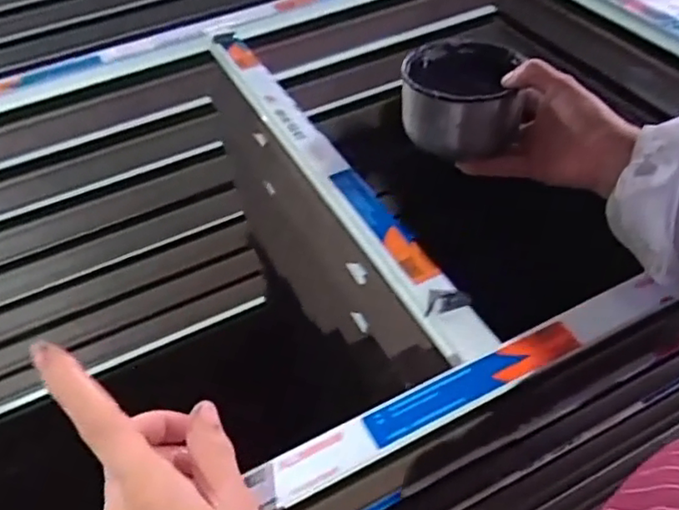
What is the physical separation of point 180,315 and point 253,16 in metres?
0.53

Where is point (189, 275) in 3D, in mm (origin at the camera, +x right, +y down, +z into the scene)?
(-247, 33, 1074)

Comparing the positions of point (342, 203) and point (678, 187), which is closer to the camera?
point (678, 187)

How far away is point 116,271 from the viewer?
3.396ft

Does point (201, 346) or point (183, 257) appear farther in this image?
point (201, 346)

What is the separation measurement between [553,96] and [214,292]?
2.500 ft

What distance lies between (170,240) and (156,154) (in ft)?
0.54

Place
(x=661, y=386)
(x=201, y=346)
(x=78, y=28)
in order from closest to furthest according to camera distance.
(x=661, y=386) → (x=201, y=346) → (x=78, y=28)

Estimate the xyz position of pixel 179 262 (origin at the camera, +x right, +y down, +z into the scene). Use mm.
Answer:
(-258, 12, 1052)

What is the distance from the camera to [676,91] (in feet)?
2.44

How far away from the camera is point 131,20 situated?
198.0cm

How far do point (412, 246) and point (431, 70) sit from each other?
18.7 centimetres

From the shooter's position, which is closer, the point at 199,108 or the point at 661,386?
the point at 661,386

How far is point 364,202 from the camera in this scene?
548mm

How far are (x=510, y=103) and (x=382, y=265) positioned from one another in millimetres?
165

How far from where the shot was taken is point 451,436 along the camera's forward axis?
430 millimetres

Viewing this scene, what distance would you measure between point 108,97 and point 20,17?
1.25m

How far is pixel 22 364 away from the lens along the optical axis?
3.487 feet

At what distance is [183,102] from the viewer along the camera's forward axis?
0.85 metres

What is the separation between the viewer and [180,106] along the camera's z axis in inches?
33.62

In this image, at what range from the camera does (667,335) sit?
0.48m

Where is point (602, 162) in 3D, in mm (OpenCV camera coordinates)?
(197, -69, 473)

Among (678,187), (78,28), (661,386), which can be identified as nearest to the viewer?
(678,187)
